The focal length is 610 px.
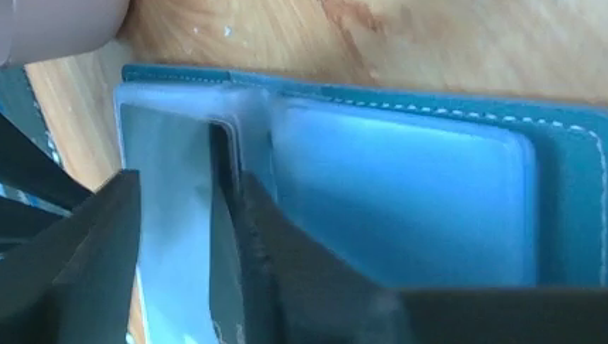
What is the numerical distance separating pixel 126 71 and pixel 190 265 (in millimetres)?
82

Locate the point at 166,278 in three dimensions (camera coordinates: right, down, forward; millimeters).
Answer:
(-41, 31, 181)

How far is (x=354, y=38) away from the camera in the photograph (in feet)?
0.430

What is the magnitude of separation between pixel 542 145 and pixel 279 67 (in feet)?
0.228

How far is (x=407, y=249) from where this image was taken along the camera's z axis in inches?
4.77

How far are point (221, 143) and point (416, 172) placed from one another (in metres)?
0.049

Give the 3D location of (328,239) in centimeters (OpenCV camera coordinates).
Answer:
(0.5, 1.4, 13.7)

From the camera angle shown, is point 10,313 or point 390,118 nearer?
point 10,313

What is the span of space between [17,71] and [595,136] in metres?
0.312

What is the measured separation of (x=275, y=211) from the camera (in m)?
0.115

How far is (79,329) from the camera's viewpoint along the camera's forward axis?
0.078 metres

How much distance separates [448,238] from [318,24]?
0.055m

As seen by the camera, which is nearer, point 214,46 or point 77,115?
point 214,46

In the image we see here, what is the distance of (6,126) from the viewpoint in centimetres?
17.9

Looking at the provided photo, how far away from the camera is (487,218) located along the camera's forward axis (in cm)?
10.8

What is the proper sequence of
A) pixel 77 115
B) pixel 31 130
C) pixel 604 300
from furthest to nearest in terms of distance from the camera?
1. pixel 31 130
2. pixel 77 115
3. pixel 604 300

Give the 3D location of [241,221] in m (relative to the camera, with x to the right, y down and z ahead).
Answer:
(-0.012, 0.009, 0.115)

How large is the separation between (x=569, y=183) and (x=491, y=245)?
1.6 centimetres

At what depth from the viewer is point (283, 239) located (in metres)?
0.100

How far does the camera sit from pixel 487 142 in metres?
0.104

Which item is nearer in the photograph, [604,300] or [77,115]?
[604,300]

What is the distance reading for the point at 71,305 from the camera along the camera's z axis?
73 millimetres

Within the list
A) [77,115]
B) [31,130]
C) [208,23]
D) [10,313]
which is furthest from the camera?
[31,130]
